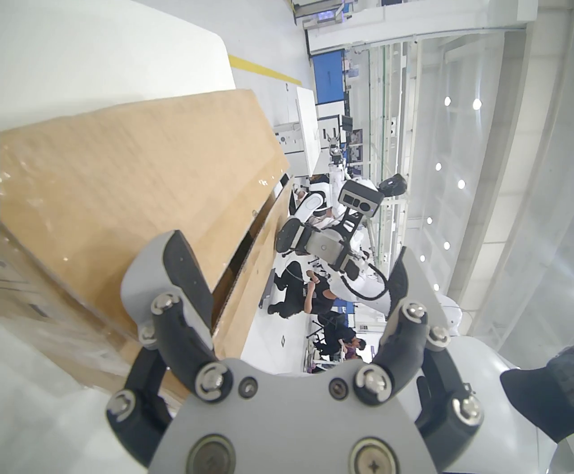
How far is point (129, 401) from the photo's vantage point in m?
0.061

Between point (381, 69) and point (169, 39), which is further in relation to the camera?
point (381, 69)

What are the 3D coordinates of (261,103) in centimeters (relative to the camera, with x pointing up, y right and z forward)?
(160.3, -38.0, 252.8)

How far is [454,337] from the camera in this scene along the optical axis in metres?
0.489

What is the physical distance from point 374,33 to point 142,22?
5896 millimetres

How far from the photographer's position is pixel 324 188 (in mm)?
2063

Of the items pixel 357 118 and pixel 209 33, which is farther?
pixel 357 118

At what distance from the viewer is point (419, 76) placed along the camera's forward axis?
4.955 meters

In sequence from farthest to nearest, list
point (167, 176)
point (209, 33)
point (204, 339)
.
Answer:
point (209, 33)
point (167, 176)
point (204, 339)

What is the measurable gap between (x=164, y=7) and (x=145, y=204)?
5.678 feet

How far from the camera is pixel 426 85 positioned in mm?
5034

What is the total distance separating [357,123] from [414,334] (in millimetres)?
7223

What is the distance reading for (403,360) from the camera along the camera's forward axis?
0.206 feet

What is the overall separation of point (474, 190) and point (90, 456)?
652.5 cm

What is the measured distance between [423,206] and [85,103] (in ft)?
24.572

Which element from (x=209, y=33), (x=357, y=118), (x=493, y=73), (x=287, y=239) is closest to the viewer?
(x=287, y=239)

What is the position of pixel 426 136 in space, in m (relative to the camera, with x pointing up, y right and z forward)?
(2.701, 3.579, 5.645)

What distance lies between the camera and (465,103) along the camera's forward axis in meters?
4.509

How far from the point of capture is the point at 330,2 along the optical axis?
3946mm

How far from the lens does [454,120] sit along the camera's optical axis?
4913 mm

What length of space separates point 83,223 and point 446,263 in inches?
294.31

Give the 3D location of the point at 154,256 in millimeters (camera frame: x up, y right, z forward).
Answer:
(-8, -57, 86)

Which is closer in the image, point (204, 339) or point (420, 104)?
point (204, 339)
